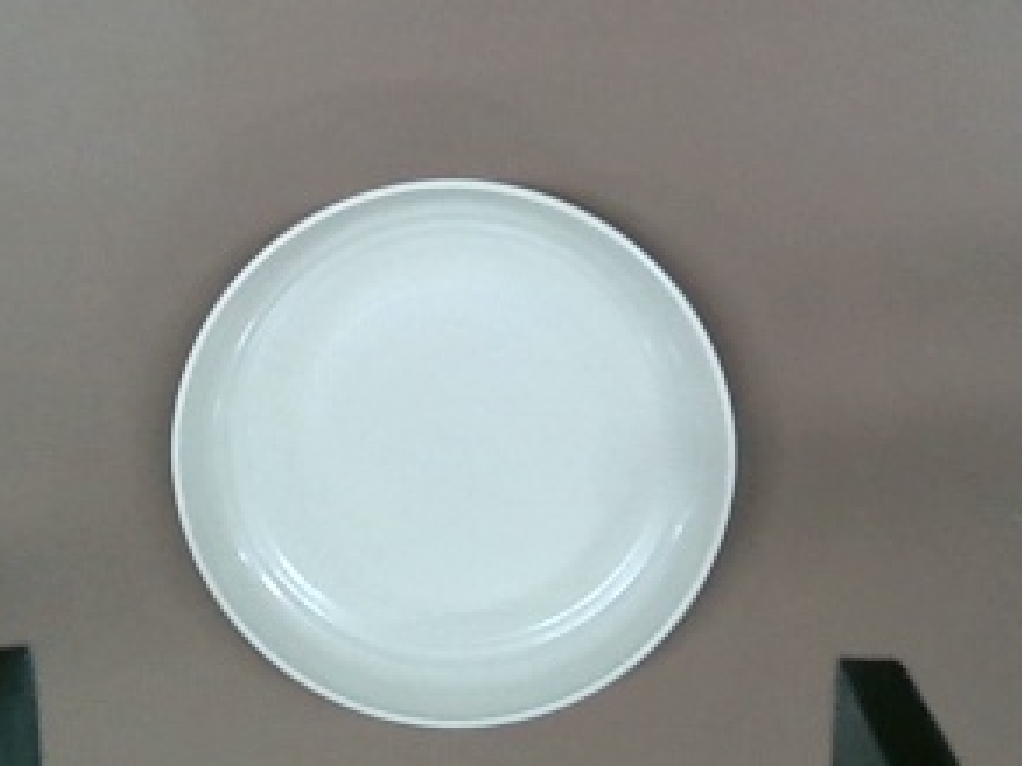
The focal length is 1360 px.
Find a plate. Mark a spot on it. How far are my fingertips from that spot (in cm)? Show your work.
Where the fingertips would meet: pixel (448, 687), depth ≈ 16.4 cm
Plate: pixel (453, 442), depth ≈ 49.6 cm
Ahead = object depth − fingertip depth = 49.6 − 16.4 = 33.2 cm
Right of the fingertips ≈ -2.0 cm
Down from the fingertips ≈ 3.1 cm
Distance = √(ahead² + right² + down²) = √(33.2² + (-2.0)² + 3.1²) = 33.4 cm
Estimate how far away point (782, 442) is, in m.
0.500
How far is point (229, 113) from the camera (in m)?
0.488
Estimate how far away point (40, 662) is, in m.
0.509
